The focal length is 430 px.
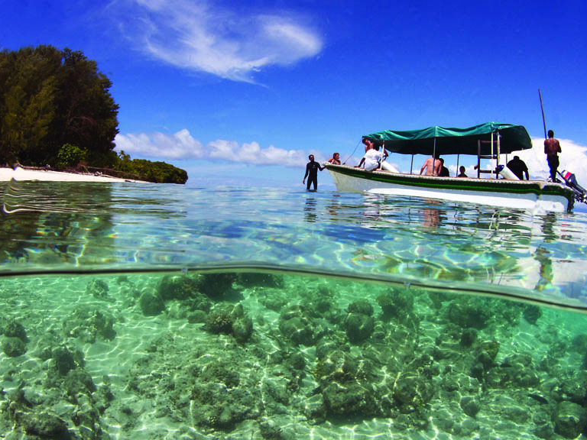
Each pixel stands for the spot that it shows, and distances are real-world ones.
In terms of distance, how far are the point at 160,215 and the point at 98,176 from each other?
27682mm

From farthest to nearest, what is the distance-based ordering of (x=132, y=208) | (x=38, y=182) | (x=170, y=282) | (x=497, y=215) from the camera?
(x=38, y=182), (x=497, y=215), (x=132, y=208), (x=170, y=282)

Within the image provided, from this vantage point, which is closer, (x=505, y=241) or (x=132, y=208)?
(x=505, y=241)

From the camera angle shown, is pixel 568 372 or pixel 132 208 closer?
pixel 568 372

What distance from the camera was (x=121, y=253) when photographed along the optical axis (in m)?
6.83

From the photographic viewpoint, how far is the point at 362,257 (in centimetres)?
697

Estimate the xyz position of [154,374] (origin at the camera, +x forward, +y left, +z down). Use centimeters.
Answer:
(702, 226, 252)

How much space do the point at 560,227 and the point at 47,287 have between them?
11466 millimetres

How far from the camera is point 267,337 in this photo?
314 inches

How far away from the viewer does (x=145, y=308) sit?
803 centimetres

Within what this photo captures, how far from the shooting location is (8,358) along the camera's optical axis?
23.6 ft

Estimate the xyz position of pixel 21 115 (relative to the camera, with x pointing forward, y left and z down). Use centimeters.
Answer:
(3484, 2196, -843)

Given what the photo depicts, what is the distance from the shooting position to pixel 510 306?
28.9 feet

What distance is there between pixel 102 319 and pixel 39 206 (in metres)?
4.07

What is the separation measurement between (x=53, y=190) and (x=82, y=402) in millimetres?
10928

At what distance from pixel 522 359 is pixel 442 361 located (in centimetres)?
162

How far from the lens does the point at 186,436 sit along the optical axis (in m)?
6.25

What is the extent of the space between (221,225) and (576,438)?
7.20 metres

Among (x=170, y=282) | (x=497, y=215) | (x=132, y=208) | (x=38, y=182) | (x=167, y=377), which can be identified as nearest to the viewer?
(x=167, y=377)

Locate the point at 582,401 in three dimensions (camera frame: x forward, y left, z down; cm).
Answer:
(763, -509, 321)

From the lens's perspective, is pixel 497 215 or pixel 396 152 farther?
pixel 396 152

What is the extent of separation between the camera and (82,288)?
8.21 metres

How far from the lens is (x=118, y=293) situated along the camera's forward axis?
829cm
